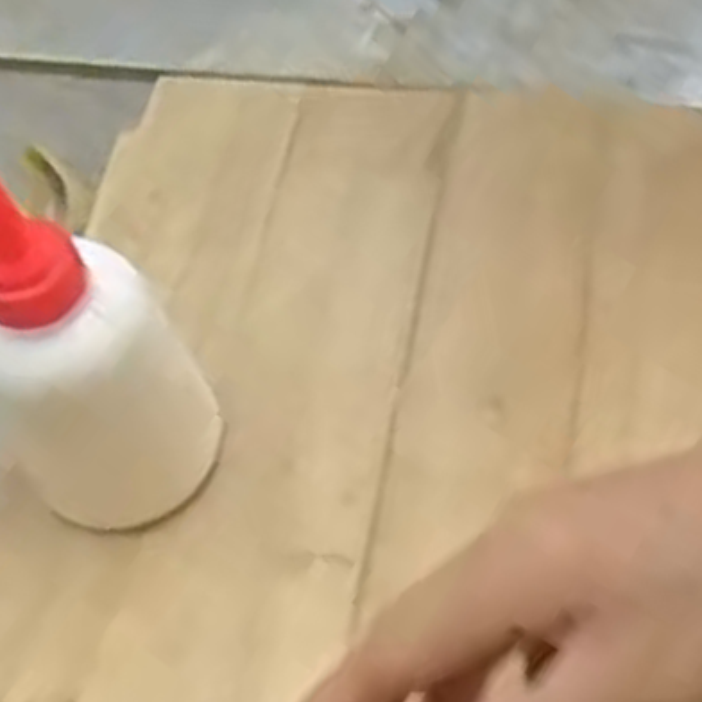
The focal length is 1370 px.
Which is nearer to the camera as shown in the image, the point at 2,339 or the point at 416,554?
the point at 2,339

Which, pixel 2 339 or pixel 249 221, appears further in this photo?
pixel 249 221

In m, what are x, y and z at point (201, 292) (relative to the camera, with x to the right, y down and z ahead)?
(-0.055, -0.022, 0.521)

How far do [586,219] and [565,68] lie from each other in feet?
0.275

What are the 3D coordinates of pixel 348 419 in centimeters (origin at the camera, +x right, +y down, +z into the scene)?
(0.0, 2.3, 47.9)

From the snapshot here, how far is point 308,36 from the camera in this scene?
1.910ft

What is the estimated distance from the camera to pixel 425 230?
51.1 centimetres

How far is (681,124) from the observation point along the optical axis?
528 millimetres

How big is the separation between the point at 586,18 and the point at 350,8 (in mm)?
104

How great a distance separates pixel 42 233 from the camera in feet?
1.295

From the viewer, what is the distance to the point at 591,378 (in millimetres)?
468

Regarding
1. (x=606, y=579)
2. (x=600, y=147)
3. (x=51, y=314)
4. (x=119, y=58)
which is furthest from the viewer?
(x=119, y=58)

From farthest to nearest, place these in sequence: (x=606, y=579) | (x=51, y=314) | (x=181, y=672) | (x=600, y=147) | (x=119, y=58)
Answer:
(x=119, y=58) → (x=600, y=147) → (x=181, y=672) → (x=51, y=314) → (x=606, y=579)

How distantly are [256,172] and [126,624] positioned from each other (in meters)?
0.181

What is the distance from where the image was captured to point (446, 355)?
0.483 metres

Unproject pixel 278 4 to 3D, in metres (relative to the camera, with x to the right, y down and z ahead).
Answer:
(-0.032, -0.150, 0.591)

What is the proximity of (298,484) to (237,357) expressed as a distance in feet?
0.193

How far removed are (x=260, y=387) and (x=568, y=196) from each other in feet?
0.443

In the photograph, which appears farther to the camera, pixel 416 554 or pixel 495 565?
pixel 416 554

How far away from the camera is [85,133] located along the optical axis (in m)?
0.574

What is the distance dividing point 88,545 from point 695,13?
0.320m

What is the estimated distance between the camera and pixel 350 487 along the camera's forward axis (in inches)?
18.36

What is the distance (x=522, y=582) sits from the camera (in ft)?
1.019
